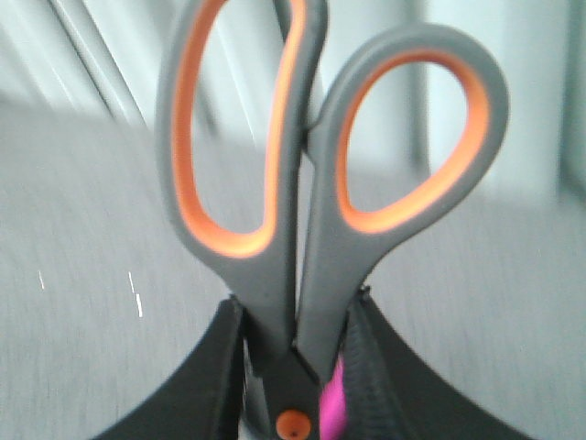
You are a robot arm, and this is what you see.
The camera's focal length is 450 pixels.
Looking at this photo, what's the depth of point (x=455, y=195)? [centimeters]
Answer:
11.3 cm
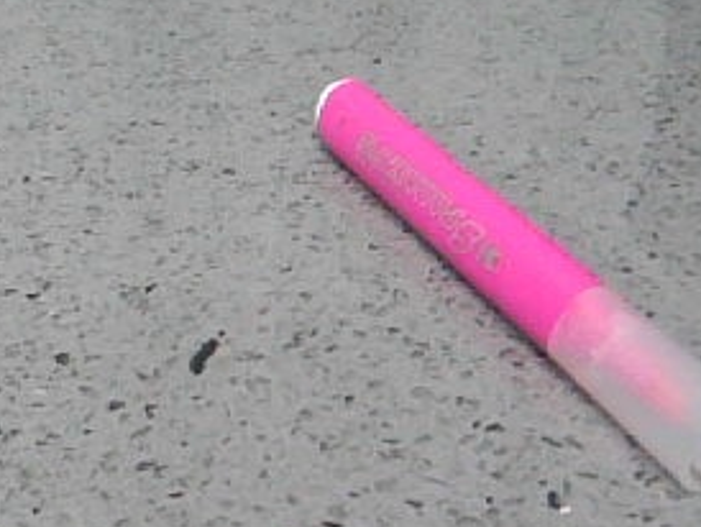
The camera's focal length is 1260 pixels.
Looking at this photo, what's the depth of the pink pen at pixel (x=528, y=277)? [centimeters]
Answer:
22.3 cm
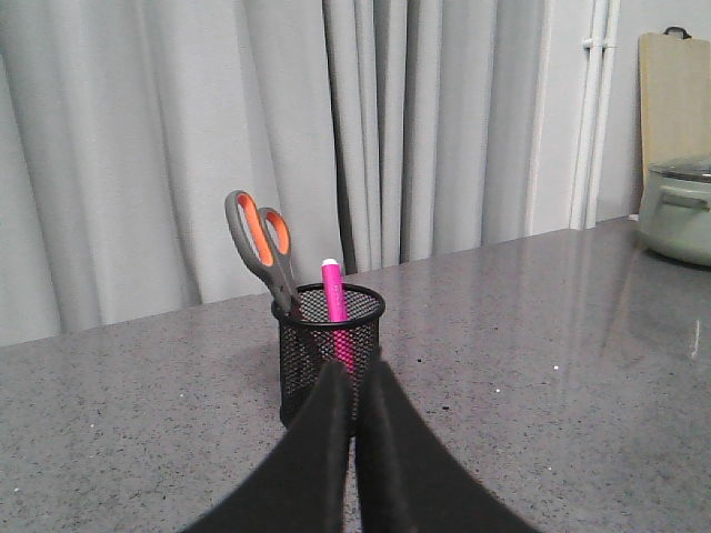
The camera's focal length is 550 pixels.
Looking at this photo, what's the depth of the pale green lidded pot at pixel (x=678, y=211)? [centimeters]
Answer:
82.0 cm
